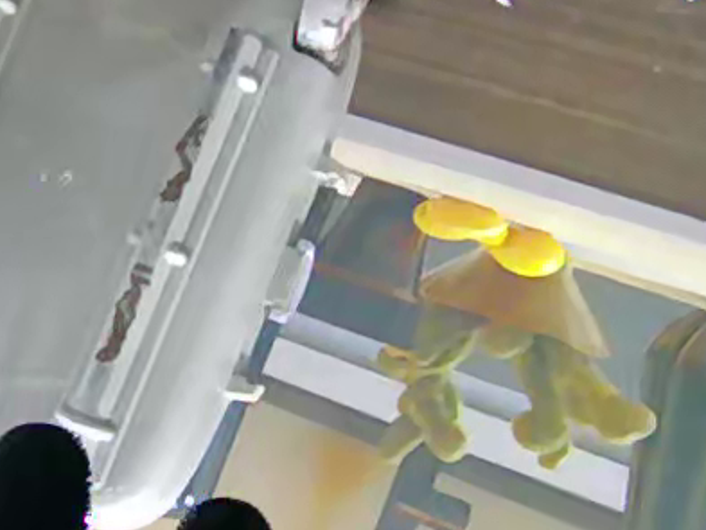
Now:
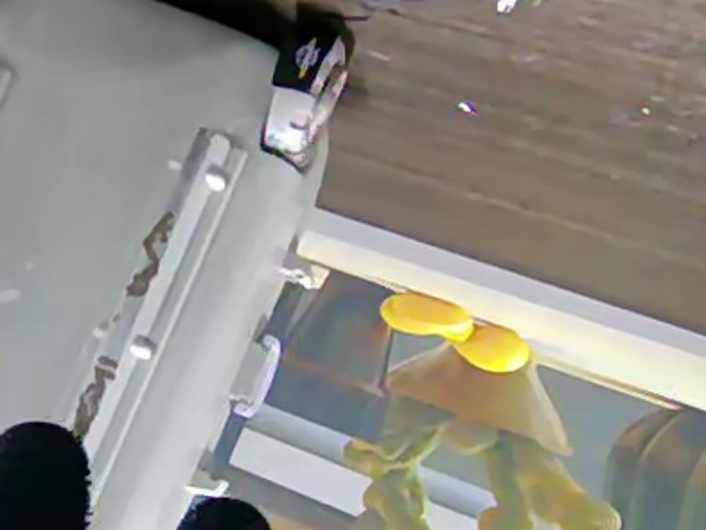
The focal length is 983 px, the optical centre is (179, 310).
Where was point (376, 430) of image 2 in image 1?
[410, 336]
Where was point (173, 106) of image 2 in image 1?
[202, 7]
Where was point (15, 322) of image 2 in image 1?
[50, 231]
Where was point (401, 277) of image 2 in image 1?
[435, 182]
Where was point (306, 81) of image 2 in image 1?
out of view
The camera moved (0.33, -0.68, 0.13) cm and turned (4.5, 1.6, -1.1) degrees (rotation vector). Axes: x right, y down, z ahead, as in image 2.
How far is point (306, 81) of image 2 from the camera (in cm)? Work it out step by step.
In image 1: out of view, so can't triangulate
Estimated depth ~ 41.2 cm
